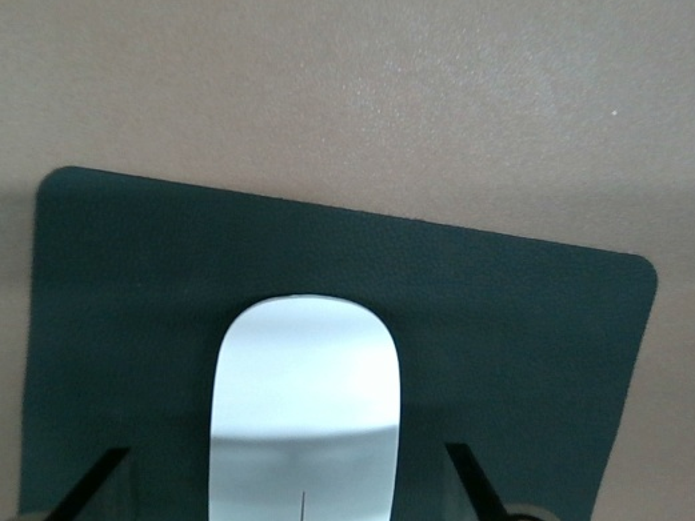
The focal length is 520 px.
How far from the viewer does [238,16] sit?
15.0 cm

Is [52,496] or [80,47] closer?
[80,47]

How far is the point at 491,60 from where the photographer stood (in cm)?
16.3

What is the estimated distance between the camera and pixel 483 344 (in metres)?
0.181

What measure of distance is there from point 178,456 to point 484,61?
0.164 meters

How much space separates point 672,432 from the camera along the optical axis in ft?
0.651

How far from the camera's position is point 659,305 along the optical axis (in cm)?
18.7

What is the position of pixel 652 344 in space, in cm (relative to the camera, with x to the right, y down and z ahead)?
(11.0, 3.0, 19.0)

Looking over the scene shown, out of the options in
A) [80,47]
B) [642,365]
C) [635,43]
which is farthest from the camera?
[642,365]

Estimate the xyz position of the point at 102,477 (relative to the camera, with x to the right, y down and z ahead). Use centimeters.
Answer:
(-6.2, 5.5, 12.7)

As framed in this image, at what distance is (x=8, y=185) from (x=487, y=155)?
149 mm

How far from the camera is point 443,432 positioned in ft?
0.608

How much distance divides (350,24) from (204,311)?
10.0 cm

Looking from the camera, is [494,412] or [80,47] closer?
[80,47]

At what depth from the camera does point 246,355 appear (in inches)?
6.40

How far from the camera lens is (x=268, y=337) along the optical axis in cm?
16.3

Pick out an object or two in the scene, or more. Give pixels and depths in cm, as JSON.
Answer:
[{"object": "mouse", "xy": [306, 433], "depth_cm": 16.8}]
